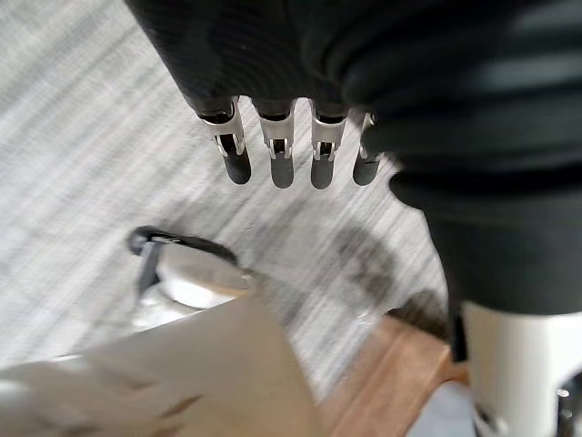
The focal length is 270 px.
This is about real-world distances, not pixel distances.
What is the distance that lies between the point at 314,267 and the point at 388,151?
1.588 feet

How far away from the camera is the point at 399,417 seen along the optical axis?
1.317 feet

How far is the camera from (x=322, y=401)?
547mm

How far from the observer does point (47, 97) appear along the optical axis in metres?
0.438

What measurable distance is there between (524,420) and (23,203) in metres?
0.624

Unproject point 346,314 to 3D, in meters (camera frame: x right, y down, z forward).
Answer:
(0.097, 0.176, 0.559)

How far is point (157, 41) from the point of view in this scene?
7.1cm

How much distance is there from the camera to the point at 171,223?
48.4cm

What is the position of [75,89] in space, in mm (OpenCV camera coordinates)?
(-365, -224, 447)

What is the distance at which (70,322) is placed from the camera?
45.8cm

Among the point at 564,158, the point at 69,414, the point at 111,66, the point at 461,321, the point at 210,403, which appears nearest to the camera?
the point at 564,158

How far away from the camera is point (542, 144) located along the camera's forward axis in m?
0.045

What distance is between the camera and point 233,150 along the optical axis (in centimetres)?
15.2

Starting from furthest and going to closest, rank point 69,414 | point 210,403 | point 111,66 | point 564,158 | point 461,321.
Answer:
point 111,66, point 210,403, point 69,414, point 461,321, point 564,158

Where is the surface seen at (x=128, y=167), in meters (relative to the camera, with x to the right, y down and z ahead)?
(-0.289, -0.102, 0.468)

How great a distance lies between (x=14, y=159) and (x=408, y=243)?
2.351 feet

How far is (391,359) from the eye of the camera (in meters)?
0.485

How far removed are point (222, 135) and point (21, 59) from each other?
1.773 ft

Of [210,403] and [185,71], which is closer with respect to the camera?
[185,71]

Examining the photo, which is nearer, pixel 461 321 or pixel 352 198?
pixel 461 321

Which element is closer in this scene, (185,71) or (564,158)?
(564,158)

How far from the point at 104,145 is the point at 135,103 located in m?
0.087

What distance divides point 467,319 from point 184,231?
490mm
